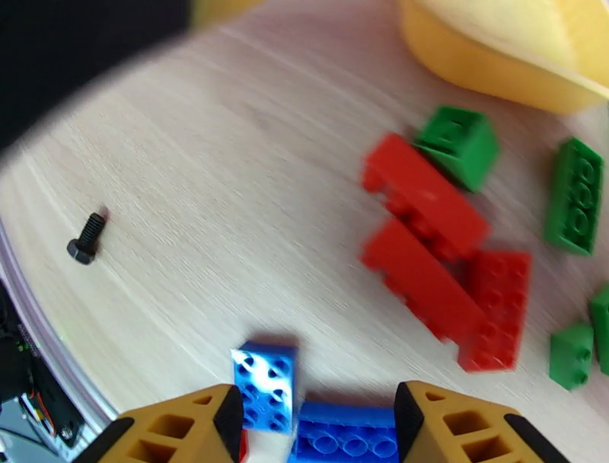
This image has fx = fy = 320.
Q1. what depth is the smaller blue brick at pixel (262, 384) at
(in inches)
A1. 6.0

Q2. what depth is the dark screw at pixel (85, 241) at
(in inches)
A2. 6.9

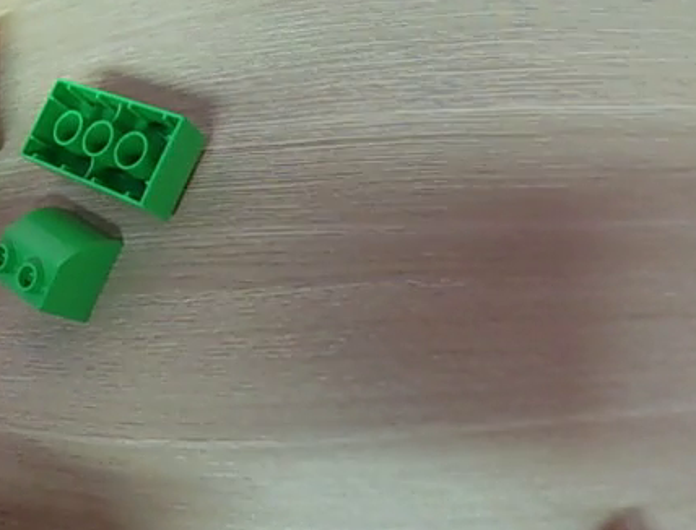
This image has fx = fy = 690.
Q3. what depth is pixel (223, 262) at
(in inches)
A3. 8.7

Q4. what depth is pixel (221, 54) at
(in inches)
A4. 9.4

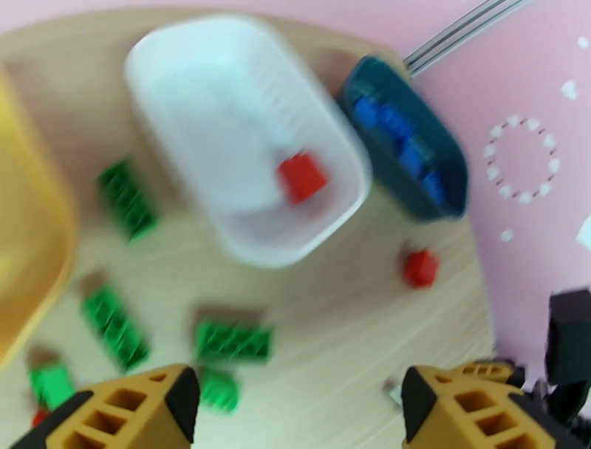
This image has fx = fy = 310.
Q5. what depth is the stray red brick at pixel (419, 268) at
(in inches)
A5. 14.3

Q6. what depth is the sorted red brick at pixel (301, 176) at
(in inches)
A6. 11.9

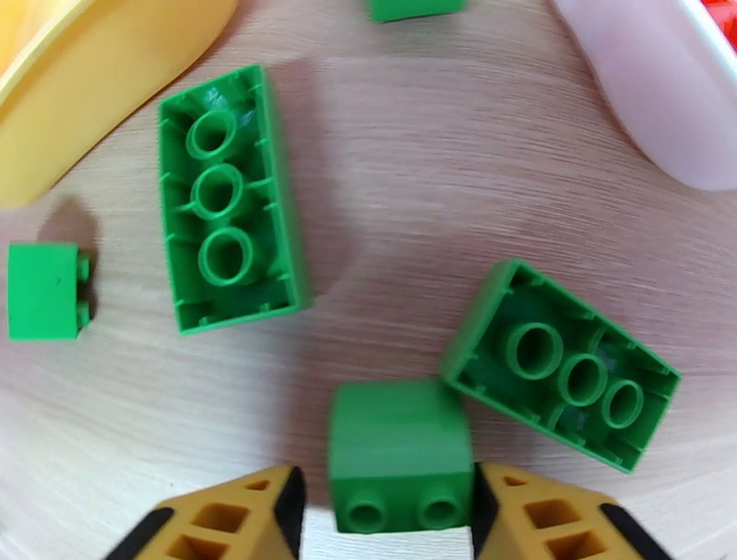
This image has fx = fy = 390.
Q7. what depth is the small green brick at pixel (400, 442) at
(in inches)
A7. 3.1

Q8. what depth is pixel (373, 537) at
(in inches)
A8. 4.1

